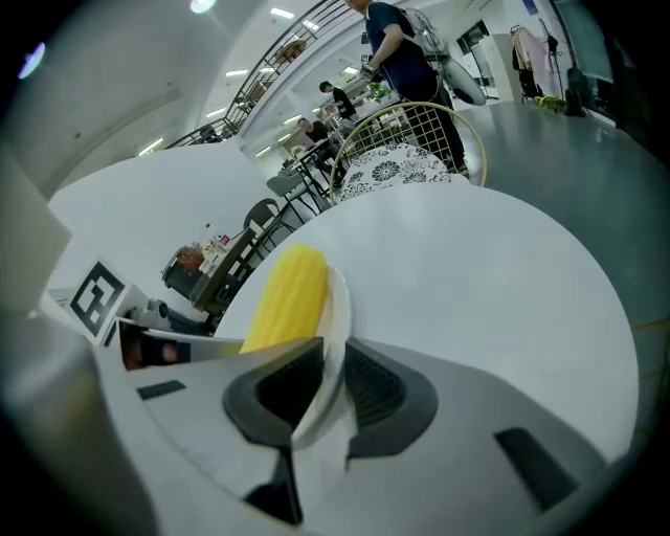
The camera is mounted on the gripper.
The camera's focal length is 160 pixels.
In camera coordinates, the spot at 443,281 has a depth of 11 centimeters.
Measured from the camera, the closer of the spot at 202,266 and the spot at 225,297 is the spot at 202,266.
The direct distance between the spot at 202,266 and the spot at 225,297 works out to 105 centimeters.
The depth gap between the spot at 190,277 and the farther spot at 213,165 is 73 centimeters.
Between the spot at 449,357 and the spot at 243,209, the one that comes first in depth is the spot at 449,357.
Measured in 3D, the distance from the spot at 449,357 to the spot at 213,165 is 380 centimeters.
